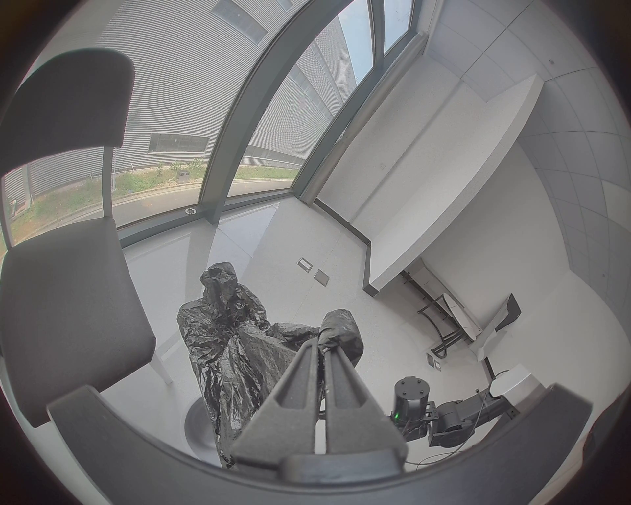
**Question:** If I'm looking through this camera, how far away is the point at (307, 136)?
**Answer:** approx. 163.2 centimeters

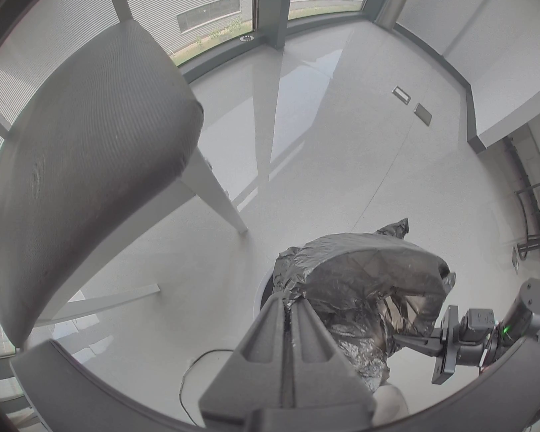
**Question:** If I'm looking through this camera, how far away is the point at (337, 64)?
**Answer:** approx. 68.2 centimeters

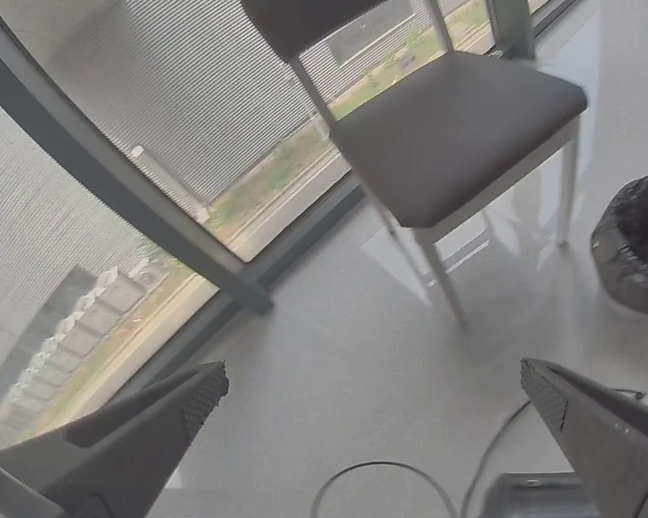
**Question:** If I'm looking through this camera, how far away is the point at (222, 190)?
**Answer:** approx. 93.0 centimeters

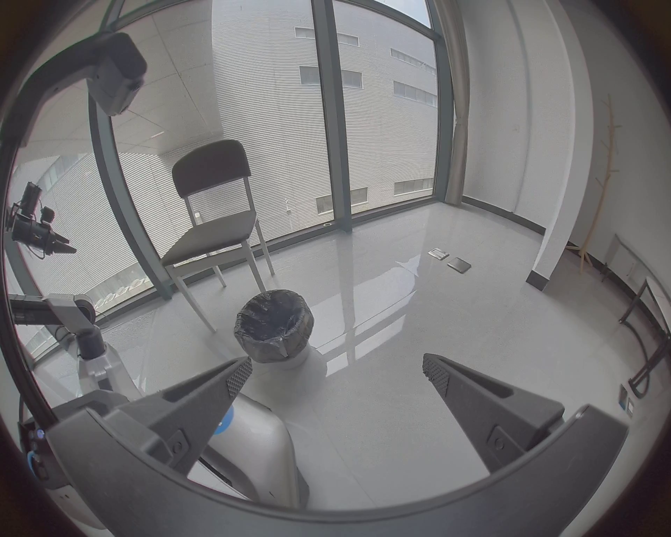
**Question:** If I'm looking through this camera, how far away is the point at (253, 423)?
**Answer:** approx. 29.5 centimeters

